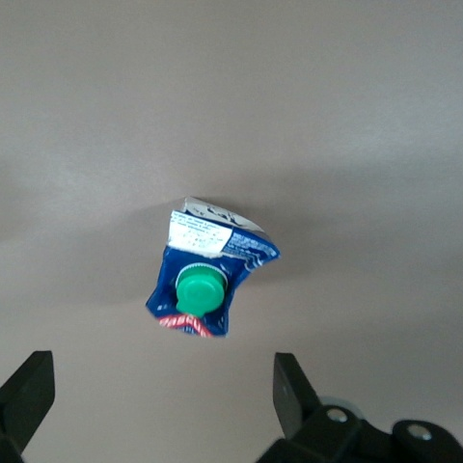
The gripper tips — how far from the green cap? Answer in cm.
The gap from the gripper tips to the green cap is around 7.9 cm.
